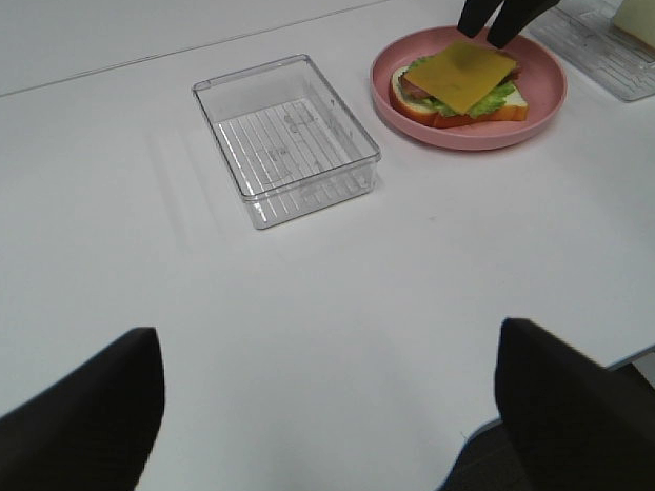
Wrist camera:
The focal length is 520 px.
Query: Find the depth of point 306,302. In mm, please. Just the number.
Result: 424
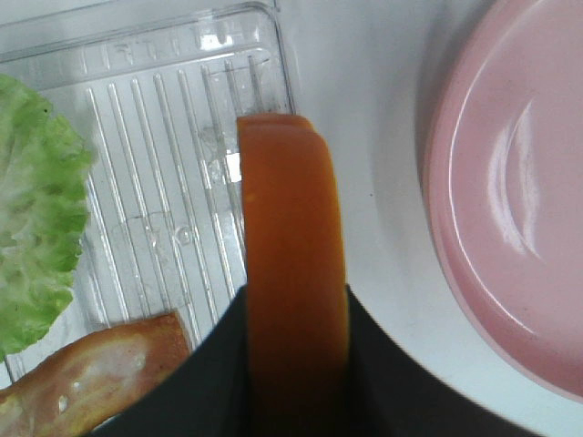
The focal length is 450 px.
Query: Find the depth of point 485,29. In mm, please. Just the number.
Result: 179
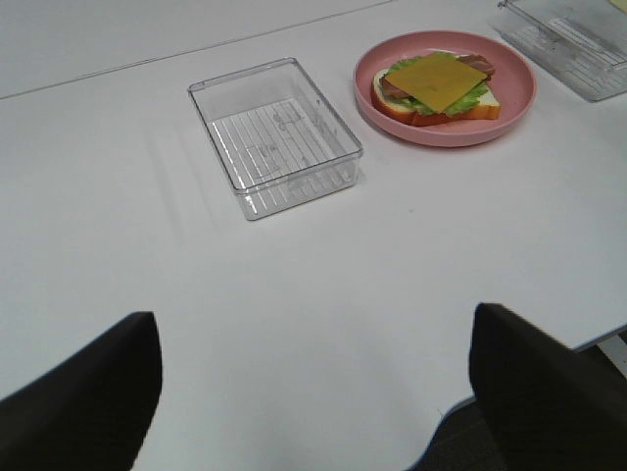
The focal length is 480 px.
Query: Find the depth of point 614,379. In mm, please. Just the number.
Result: 84
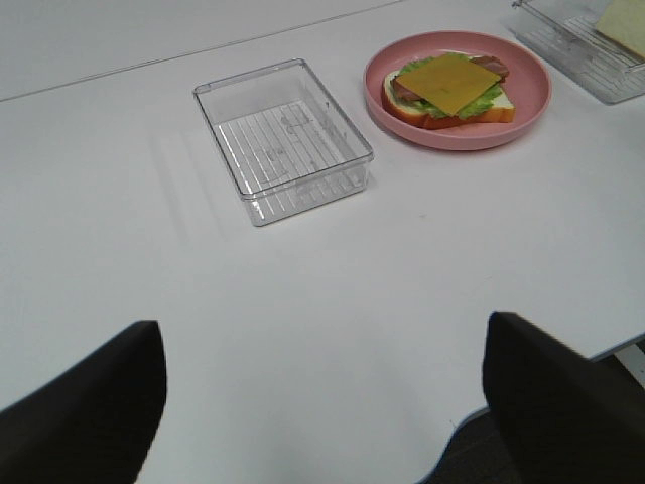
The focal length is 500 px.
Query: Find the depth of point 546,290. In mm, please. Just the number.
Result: 414
